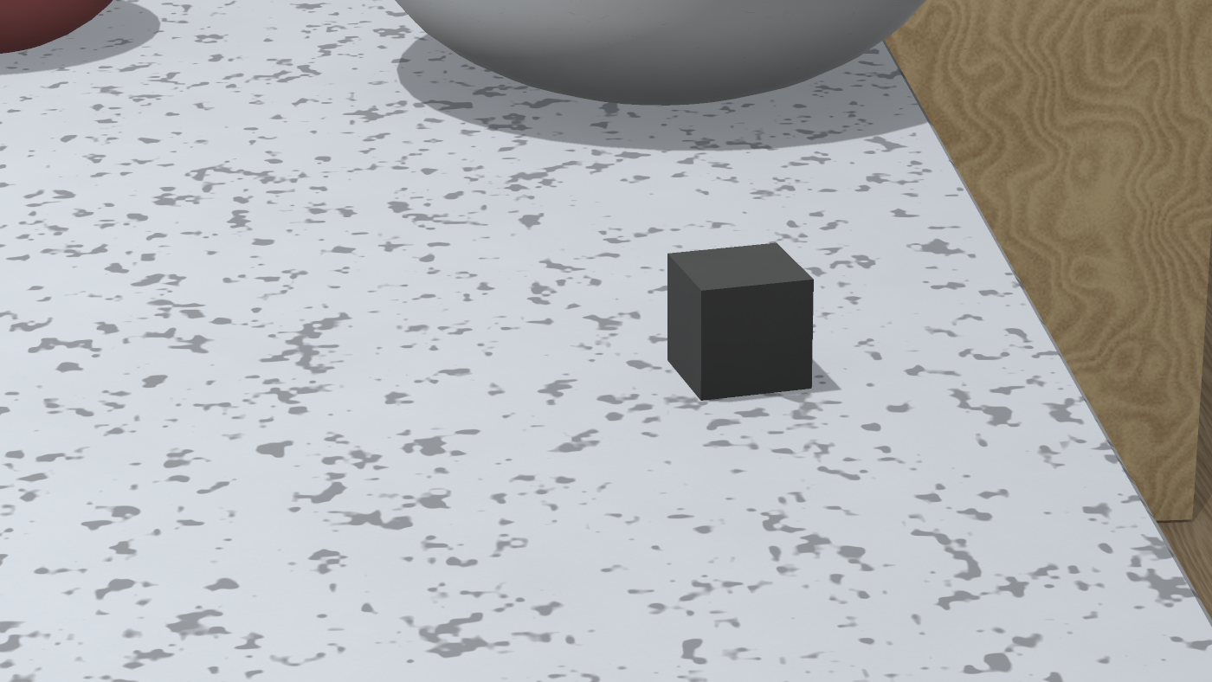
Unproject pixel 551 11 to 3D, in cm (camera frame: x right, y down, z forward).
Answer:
(-1.6, -9.6, 91.1)

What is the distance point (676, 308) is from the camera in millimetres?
750

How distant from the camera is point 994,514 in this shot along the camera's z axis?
0.674 metres

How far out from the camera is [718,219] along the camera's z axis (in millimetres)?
864

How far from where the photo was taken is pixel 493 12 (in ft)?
3.024

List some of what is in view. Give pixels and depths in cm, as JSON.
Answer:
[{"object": "block", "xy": [739, 321], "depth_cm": 73.3}]

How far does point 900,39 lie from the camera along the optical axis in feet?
8.536

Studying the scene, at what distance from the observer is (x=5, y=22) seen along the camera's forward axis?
1003mm

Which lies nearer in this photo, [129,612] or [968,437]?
[129,612]

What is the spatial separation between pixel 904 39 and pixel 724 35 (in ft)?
5.614

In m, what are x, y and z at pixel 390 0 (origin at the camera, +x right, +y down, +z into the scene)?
(-0.076, -0.120, 1.093)

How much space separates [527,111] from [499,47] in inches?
1.39

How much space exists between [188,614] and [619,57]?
0.332 meters

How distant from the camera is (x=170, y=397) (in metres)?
0.742

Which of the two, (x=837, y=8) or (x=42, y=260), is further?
(x=837, y=8)

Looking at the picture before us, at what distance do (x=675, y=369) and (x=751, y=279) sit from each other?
0.035m

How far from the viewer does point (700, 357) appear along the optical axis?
73.4 cm

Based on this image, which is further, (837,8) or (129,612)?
(837,8)
